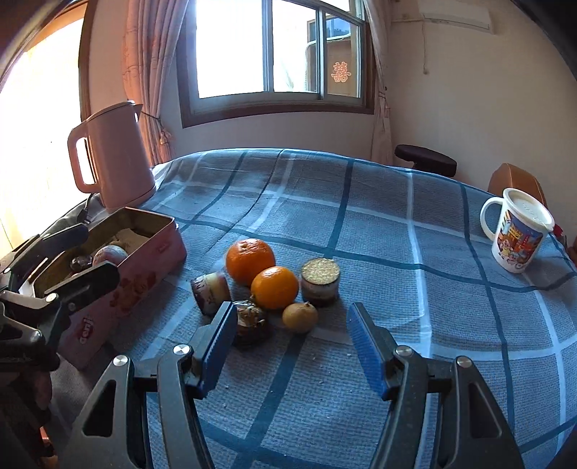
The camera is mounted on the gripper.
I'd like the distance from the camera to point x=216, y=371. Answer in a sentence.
Relative to the camera, point x=216, y=371 sits at a depth of 7.6 centimetres.
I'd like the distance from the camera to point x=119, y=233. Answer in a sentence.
Relative to the camera, point x=119, y=233 sits at a depth of 27.1 centimetres.
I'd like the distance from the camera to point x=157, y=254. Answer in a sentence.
Relative to the camera, point x=157, y=254 sits at a depth of 20.2 centimetres.
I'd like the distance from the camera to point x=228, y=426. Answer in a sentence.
Relative to the camera, point x=228, y=426 sits at a depth of 10.5 centimetres.
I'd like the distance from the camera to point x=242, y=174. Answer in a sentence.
Relative to the camera, point x=242, y=174 sits at a depth of 38.8 centimetres.
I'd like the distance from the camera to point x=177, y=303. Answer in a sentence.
Relative to the camera, point x=177, y=303 sits at a depth of 18.7 centimetres.
